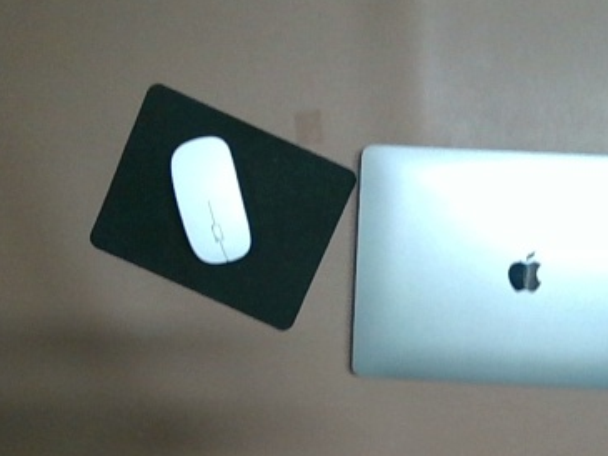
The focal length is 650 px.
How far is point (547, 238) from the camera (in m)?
0.58
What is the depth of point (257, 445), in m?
0.62
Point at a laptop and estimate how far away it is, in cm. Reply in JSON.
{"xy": [512, 267], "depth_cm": 58.5}
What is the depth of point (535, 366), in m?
0.60
